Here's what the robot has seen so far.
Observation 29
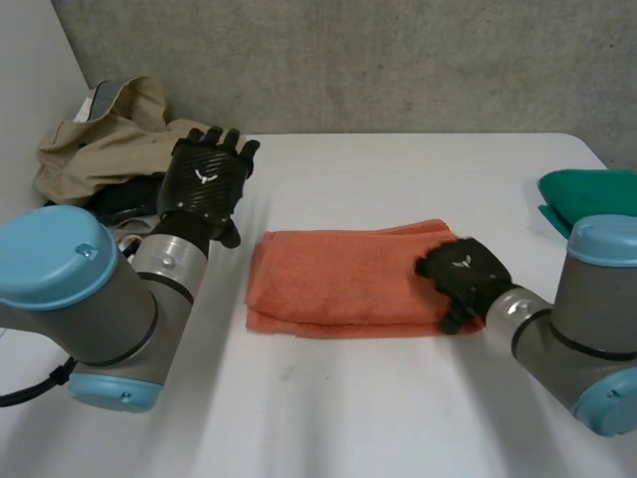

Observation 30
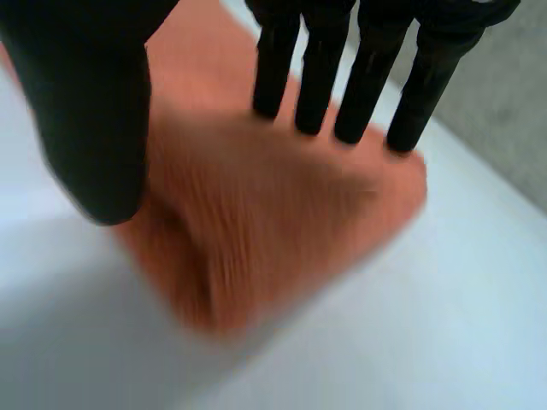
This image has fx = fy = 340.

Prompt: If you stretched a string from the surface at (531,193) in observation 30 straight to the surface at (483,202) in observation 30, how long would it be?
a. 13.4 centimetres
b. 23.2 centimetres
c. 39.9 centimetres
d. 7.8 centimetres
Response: b. 23.2 centimetres

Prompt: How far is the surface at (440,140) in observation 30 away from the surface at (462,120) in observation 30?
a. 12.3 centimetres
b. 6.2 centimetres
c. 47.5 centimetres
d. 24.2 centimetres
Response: a. 12.3 centimetres

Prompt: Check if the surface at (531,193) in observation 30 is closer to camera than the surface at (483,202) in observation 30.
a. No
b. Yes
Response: a. No

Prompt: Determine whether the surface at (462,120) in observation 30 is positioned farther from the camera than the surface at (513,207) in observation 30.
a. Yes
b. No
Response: a. Yes

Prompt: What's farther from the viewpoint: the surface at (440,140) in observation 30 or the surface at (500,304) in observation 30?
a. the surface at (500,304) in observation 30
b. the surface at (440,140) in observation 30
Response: b. the surface at (440,140) in observation 30

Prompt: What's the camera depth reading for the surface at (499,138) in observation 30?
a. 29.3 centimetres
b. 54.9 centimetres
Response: b. 54.9 centimetres

